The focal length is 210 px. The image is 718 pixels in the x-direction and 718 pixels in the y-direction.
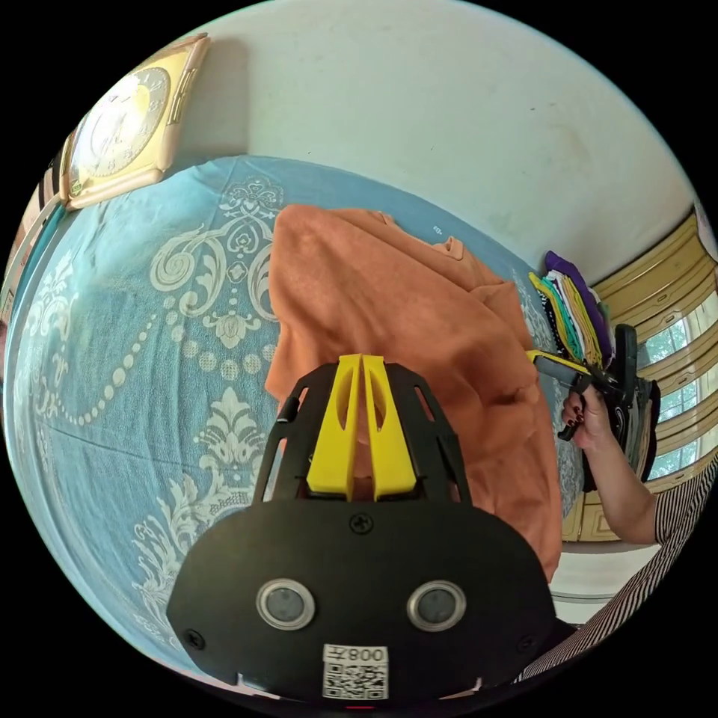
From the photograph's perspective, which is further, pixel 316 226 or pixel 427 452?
pixel 316 226

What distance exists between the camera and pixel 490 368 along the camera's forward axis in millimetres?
273

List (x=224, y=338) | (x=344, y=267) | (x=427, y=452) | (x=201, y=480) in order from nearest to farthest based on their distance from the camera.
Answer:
(x=427, y=452), (x=201, y=480), (x=224, y=338), (x=344, y=267)

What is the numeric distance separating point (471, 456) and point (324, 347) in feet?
0.811

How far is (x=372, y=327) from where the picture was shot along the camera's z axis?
26.8 cm

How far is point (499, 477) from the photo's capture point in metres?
0.315

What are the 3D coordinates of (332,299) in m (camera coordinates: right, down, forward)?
(-0.034, -0.081, 0.251)

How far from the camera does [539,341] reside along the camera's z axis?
59.1cm

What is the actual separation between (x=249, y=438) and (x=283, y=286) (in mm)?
185

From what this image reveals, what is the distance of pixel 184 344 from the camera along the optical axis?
0.665 ft

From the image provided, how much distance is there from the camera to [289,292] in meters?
0.237

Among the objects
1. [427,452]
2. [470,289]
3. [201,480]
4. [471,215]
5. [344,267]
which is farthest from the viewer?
[471,215]

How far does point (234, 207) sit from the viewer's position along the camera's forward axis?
274mm

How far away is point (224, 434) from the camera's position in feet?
0.651

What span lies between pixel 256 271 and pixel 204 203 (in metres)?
0.215

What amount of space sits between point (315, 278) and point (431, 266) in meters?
0.219

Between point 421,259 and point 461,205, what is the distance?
49.5cm

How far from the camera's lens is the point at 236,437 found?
20.3 cm

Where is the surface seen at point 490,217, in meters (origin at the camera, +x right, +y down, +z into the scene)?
(0.503, -0.571, 0.596)

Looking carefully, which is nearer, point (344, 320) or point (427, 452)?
point (427, 452)

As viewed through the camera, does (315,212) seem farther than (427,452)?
Yes

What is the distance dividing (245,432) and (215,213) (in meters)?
0.370

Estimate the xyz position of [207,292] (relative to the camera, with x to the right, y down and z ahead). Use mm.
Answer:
(-207, -98, 230)
